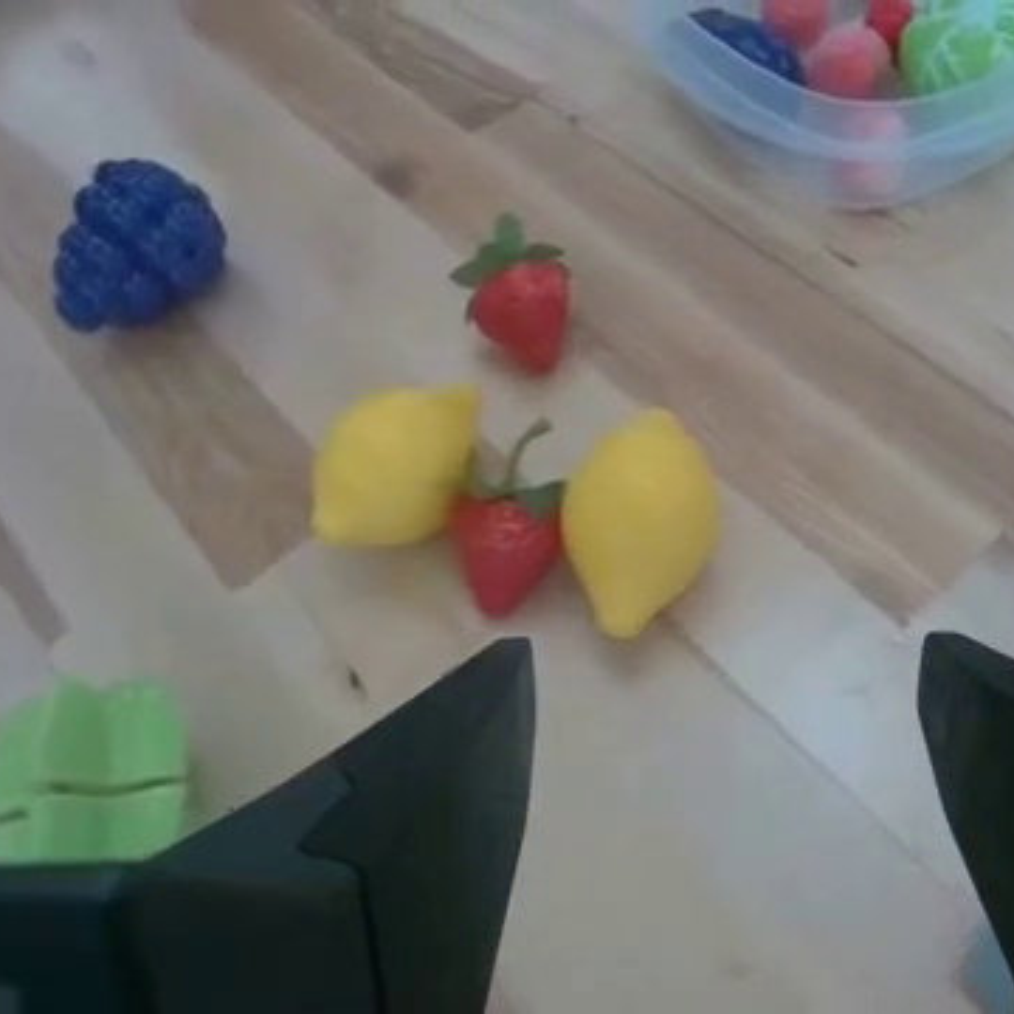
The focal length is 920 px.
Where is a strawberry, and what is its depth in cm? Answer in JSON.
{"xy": [516, 271], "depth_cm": 29.4}
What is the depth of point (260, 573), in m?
0.28
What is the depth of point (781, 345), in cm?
30.7
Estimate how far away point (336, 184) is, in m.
0.37
